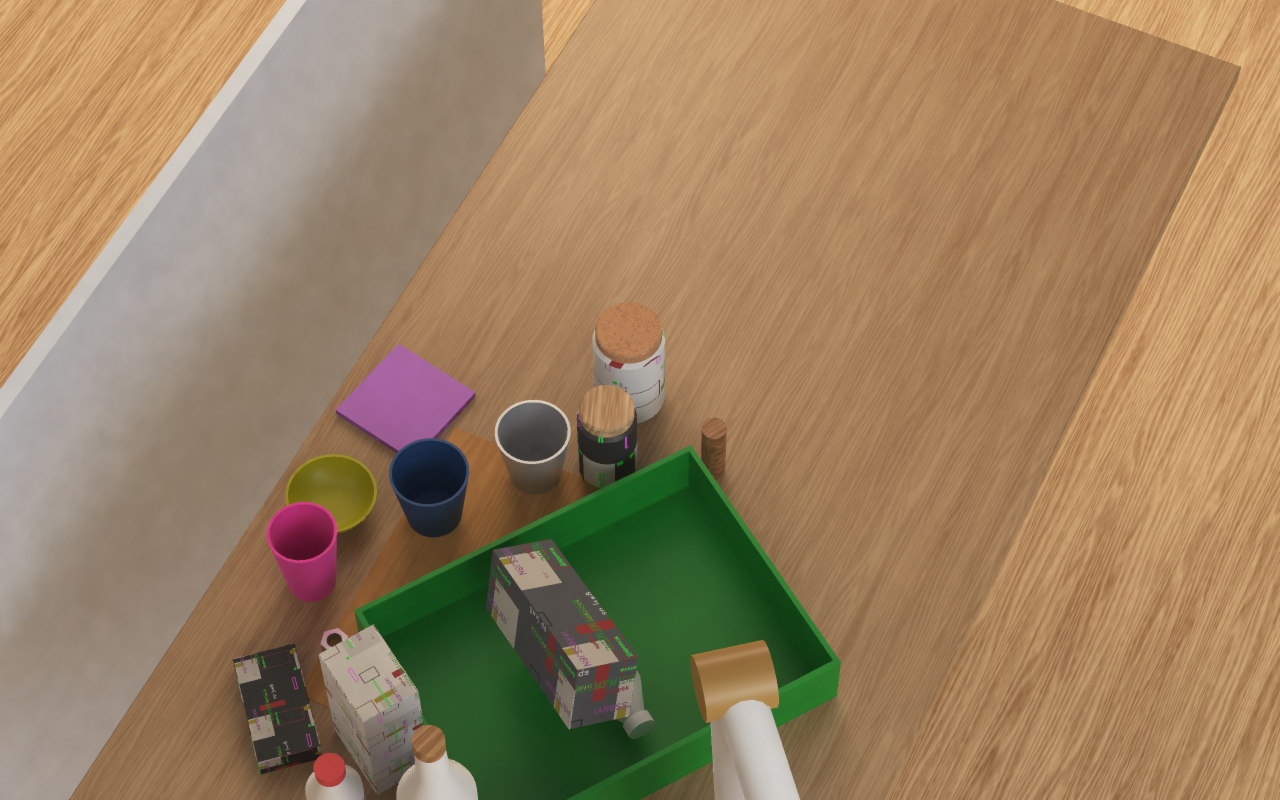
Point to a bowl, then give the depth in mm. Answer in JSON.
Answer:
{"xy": [335, 488], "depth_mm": 3050}

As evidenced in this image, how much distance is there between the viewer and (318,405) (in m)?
3.720

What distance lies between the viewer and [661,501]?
3.039 metres

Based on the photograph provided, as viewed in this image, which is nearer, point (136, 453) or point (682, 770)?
point (682, 770)

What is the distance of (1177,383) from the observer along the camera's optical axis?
396.8 cm

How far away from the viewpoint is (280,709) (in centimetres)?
287.9

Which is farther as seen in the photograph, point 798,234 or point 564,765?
point 798,234

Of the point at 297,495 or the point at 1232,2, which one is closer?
the point at 297,495

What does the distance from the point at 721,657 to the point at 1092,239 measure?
0.982m

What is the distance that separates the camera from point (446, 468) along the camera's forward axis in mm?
3014

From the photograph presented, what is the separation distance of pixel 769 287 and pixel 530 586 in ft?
1.839

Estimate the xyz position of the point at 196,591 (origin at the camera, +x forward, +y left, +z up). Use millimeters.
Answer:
(3570, 562, -243)

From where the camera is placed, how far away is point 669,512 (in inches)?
119.35

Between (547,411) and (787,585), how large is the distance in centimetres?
33.1

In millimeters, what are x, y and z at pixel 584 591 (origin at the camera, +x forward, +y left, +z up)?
(2814, 55, -191)

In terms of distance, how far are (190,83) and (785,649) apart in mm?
1739

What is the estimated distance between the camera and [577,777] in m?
2.861

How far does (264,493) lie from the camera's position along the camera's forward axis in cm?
366.0
